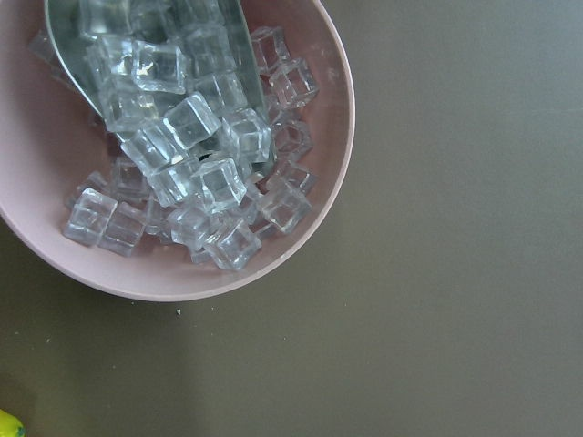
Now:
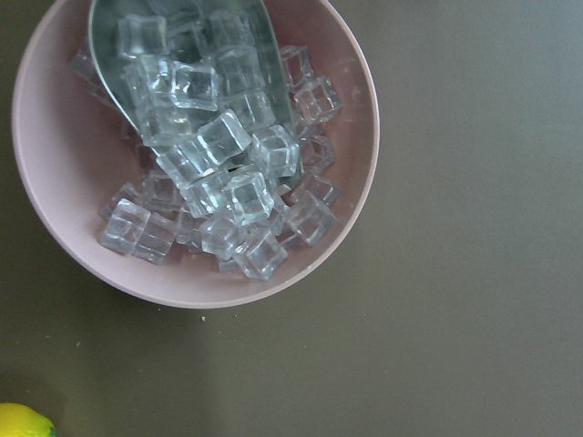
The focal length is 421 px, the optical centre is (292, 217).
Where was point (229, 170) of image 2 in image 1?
[200, 157]
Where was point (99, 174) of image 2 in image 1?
[64, 162]
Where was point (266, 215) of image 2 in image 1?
[237, 203]
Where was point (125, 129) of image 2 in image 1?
[92, 115]
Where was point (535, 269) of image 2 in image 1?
[516, 258]
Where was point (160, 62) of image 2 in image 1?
[124, 42]
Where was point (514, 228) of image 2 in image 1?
[495, 216]
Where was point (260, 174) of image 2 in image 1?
[231, 160]
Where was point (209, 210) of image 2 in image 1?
[177, 199]
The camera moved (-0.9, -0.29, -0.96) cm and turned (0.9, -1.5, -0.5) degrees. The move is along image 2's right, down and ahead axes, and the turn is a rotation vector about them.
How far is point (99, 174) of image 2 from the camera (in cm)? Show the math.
In image 1: (64, 162)
Lens distortion: small
Without the rotation = (64, 162) rotated by (-0.9, 1.5, 0.5) degrees = (79, 168)
Shift in x = 79 - 99 = -20 px
Pixels from centre = 79 - 292 = -213 px
Depth = (focal length * move right - pixels from centre * move ahead) / shift = (421 * (-0.9) - (-213) * (-0.96)) / (-20) = (-378.9 - 204.48) / (-20) = -583.38 / (-20) = 29.2 cm
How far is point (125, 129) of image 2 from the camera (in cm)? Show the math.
In image 1: (92, 115)
Lens distortion: small
Without the rotation = (92, 115) rotated by (-0.9, 1.5, 0.5) degrees = (107, 121)
Shift in x = 107 - 125 = -18 px
Pixels from centre = 107 - 292 = -185 px
Depth = (focal length * move right - pixels from centre * move ahead) / shift = (421 * (-0.9) - (-185) * (-0.96)) / (-18) = (-378.9 - 177.6) / (-18) = -556.5 / (-18) = 30.9 cm
